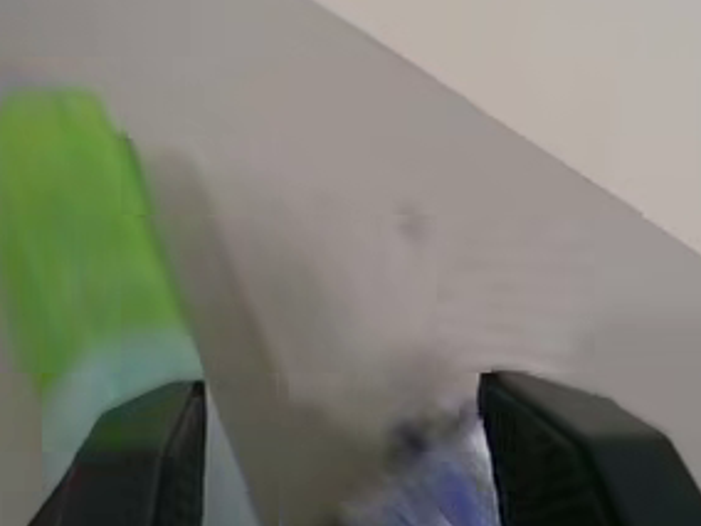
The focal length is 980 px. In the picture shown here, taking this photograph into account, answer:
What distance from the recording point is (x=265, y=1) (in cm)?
16.8

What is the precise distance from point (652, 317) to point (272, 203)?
0.065 metres

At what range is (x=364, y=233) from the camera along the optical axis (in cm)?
15.1

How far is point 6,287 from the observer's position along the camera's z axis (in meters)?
0.123

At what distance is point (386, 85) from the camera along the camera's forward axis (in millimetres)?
168

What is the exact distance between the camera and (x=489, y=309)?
0.152 meters

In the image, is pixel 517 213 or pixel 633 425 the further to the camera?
pixel 517 213

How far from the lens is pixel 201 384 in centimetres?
9.5

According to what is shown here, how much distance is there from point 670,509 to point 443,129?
10.5cm

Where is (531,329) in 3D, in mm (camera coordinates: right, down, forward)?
(28, 10, 153)

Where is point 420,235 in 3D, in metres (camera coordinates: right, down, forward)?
(0.011, -0.004, 0.155)

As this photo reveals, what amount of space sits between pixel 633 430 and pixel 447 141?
93 mm

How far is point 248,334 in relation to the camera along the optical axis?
13.6cm

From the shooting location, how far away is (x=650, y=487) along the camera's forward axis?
2.83 inches

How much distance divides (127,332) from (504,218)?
7.1 centimetres

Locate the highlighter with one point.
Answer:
(72,250)
